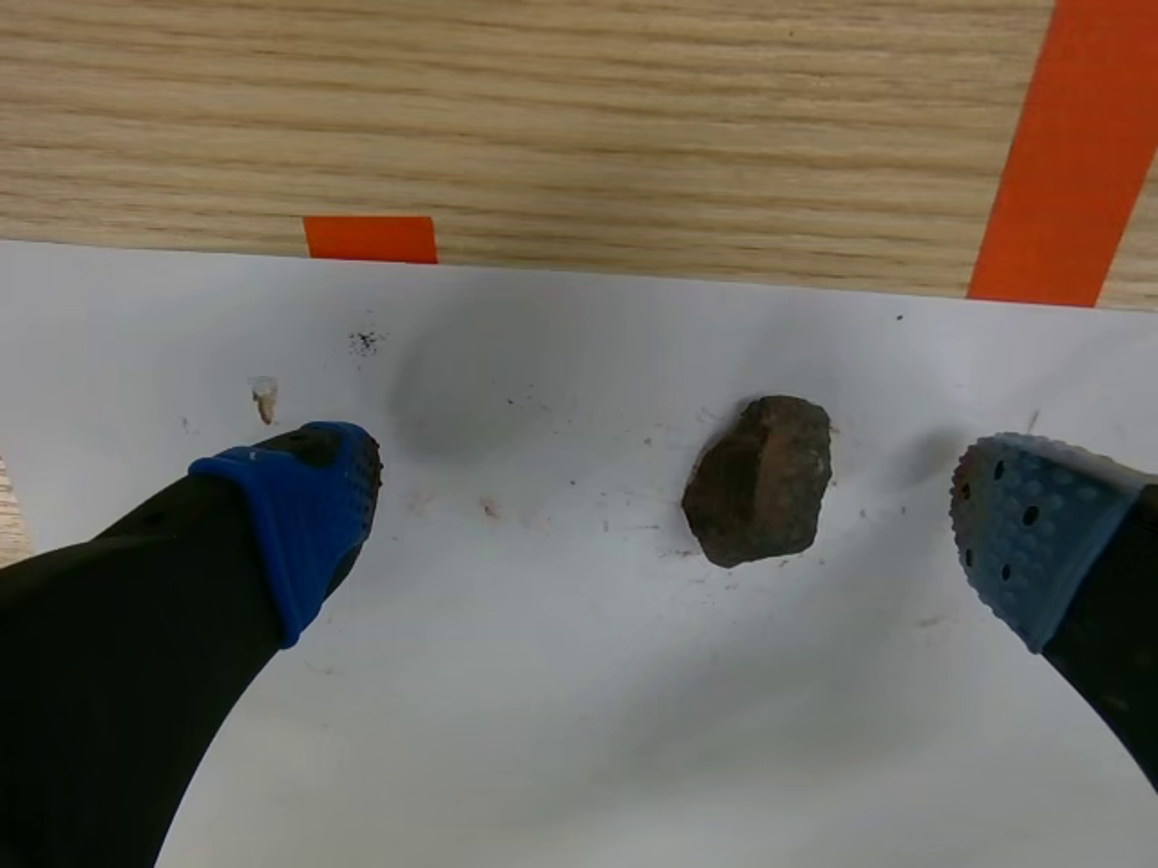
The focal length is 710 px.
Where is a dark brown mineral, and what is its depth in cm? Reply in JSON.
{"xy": [753, 492], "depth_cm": 10.6}
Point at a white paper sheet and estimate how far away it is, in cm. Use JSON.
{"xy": [536, 686], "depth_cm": 14.9}
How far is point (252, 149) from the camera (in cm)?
10.3
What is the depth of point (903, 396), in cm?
11.7
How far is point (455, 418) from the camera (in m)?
0.122
